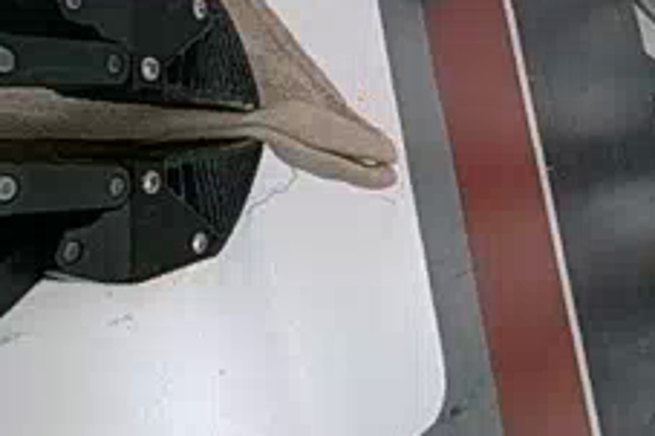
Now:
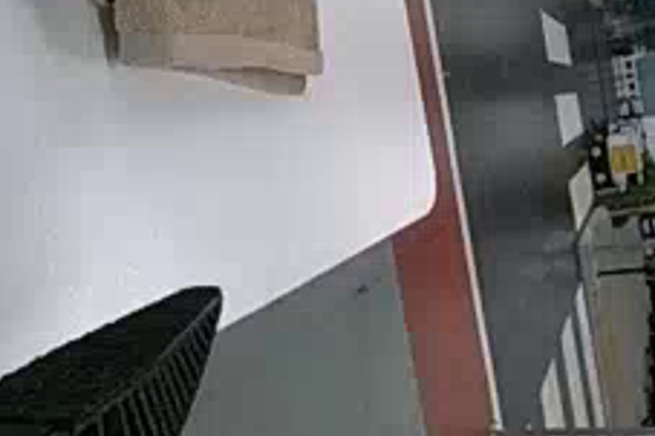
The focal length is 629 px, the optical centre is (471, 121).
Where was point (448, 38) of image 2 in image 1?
[552, 127]
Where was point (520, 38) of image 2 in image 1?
[633, 120]
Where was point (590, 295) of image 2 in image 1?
out of view
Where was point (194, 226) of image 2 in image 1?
out of view
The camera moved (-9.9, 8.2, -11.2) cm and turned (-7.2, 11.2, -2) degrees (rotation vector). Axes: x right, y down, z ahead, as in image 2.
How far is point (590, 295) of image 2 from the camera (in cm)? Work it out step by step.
In image 1: out of view, so can't triangulate
Depth by eye ≈ 663.6 cm
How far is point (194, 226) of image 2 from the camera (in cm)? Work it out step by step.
In image 1: out of view, so can't triangulate
Depth by eye ≈ 31.8 cm
